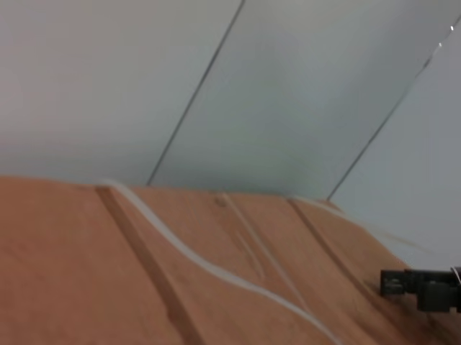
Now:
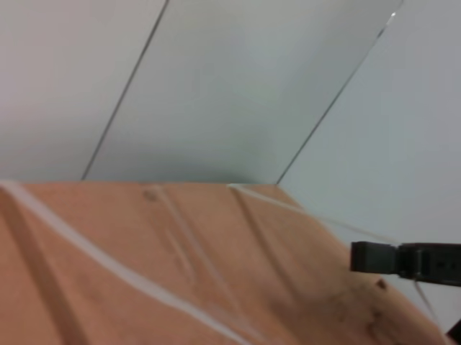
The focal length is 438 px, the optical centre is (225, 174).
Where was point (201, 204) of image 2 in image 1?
[263, 211]
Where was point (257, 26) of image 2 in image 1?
[307, 52]
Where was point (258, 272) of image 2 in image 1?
[318, 273]
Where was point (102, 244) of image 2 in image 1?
[186, 239]
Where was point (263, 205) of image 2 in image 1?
[318, 216]
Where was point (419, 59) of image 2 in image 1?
out of view
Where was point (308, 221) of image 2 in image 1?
[362, 232]
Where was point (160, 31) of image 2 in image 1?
[218, 59]
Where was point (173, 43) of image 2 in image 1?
[230, 69]
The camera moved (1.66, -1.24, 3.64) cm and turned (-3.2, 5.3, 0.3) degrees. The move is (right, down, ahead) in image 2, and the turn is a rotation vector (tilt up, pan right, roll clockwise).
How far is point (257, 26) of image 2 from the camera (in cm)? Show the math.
Same point in image 1: (307, 52)
Lens distortion: small
Corrected for the turn = (307, 52) rotated by (3.2, -5.3, -0.3) degrees = (266, 27)
Disparity in x = 266 - 257 = 9 px, too small to triangulate
Depth ≈ 65.2 cm
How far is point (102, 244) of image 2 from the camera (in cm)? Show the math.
Same point in image 1: (186, 239)
Lens distortion: small
Corrected for the turn = (186, 239) rotated by (3.2, -5.3, -0.3) degrees = (145, 215)
Disparity in x = 145 - 102 = 43 px
Pixels from centre = 145 - 225 = -80 px
Depth = (focal length * move right - pixels from centre * move ahead) / disparity = (438 * 1.66 - (-80) * 3.64) / 43 = (727.08 - (-291.2)) / 43 = 1018.28 / 43 = 23.7 cm
